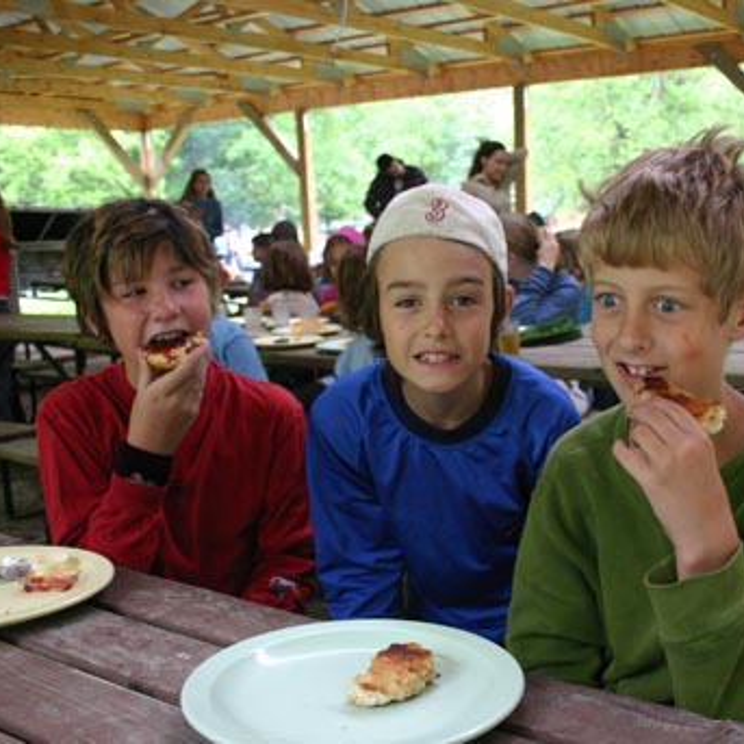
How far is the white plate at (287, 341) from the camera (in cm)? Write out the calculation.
Edges: (252, 341), (321, 341)
True size ≈ 33.7 cm
Apparent size = 321 − 252 = 69 px
Focal length ≈ 910 px
Depth = focal length × true size / apparent size = 910 × 33.7 / 69 = 444.4 cm
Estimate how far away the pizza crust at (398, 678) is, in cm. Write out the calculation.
Edges: (347, 695), (438, 672)
True size ≈ 10.6 cm
Apparent size = √((438 − 347)² + (695 − 672)²) = 94 px
Depth = focal length × true size / apparent size = 910 × 10.6 / 94 = 102.6 cm
